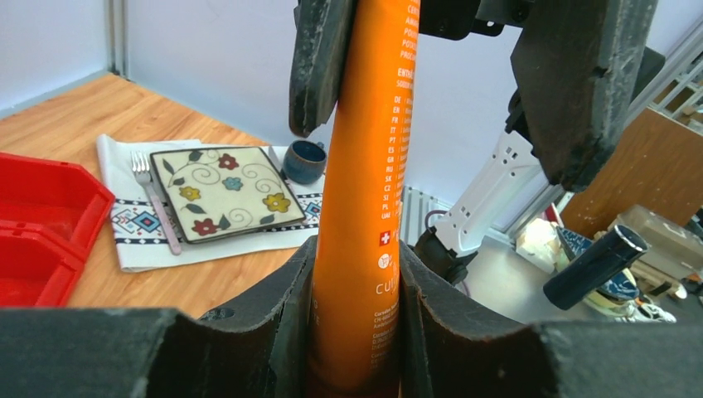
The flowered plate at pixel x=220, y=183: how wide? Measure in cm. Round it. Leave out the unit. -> 21
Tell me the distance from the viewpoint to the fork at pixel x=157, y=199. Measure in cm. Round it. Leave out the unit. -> 57
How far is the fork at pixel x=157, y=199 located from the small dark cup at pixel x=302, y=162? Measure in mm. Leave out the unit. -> 260
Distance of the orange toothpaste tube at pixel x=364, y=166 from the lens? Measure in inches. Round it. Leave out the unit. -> 3
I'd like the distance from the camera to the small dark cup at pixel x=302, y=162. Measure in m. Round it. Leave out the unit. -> 0.70
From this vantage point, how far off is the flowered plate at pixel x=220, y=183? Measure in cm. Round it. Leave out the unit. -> 64
